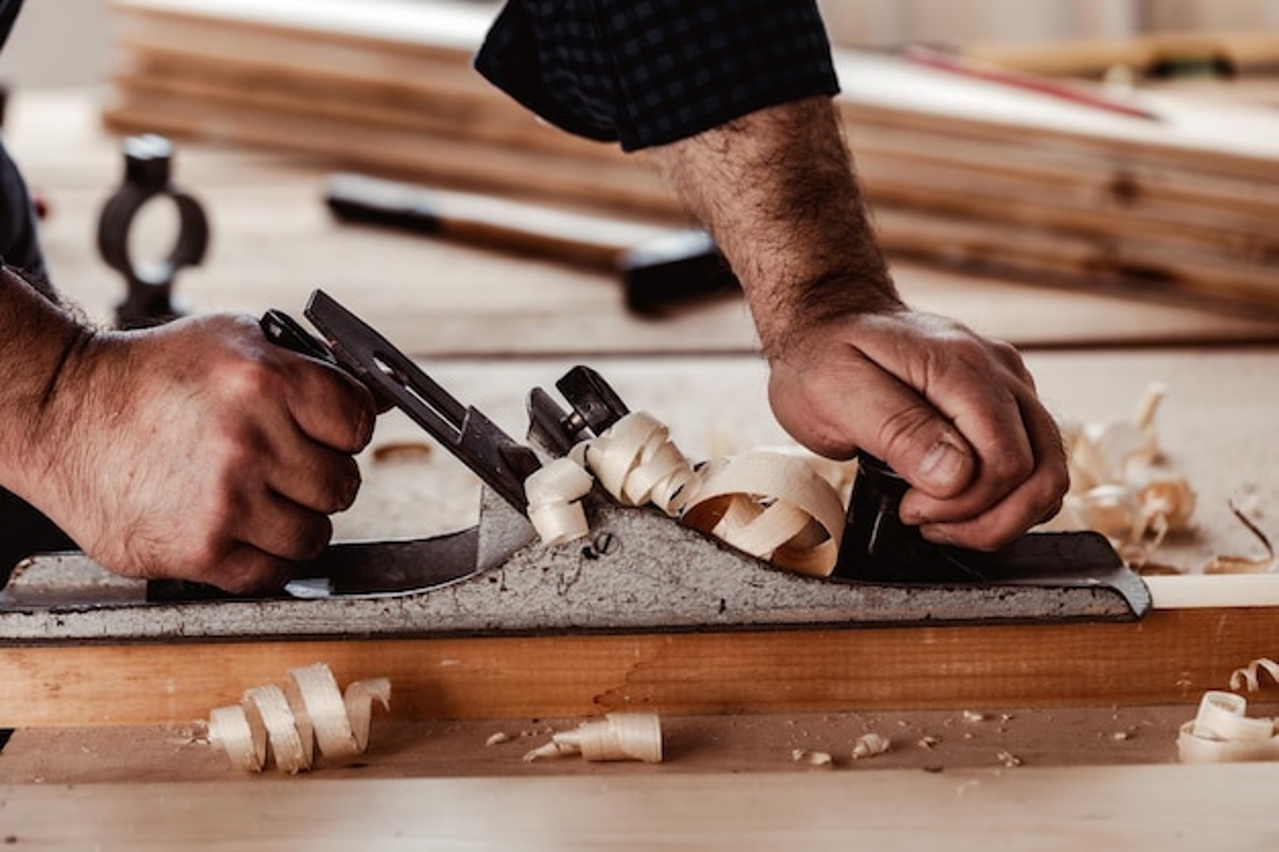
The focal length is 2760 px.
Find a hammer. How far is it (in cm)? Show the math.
Position in the image: (546, 235)
Opposite edges: (325, 191), (738, 285)
Size in pixels = sqrt((738 - 325)^2 + (285 - 191)^2) = 424 px
Physical size: about 26.3 cm
Distance from the camera = focal length * physical size / size in pixels = 2760 * 26.3 / 424 = 171.2 cm
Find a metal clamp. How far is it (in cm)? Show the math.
Position in the image: (121, 221)
Opposite edges: (150, 135), (150, 323)
Size in pixels = 323 - 135 = 188 px
Physical size: about 10.2 cm
Distance from the camera = focal length * physical size / size in pixels = 2760 * 10.2 / 188 = 149.7 cm
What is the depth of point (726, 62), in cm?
114.0
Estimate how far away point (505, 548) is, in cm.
97.4
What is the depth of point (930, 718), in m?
0.983
